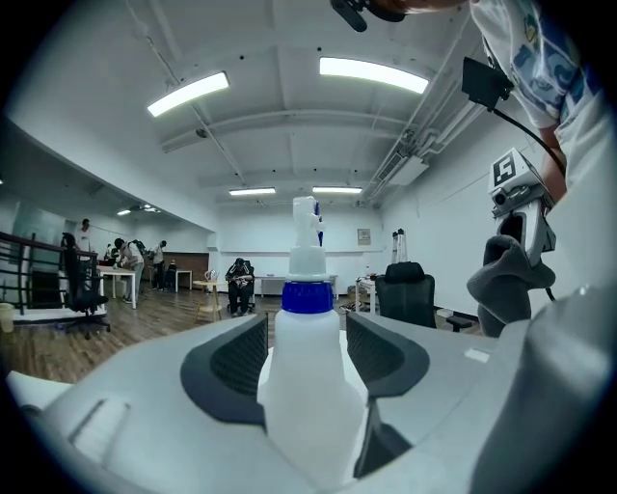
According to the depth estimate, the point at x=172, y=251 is 4.31 m from the camera.
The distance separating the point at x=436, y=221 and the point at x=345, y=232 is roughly 2.59 m.
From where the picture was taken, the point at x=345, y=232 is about 4.54 m away.
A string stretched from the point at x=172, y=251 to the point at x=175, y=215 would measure 2.67 m.
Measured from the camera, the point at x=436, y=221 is 2.32 m away.
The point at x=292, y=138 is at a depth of 2.43 m.
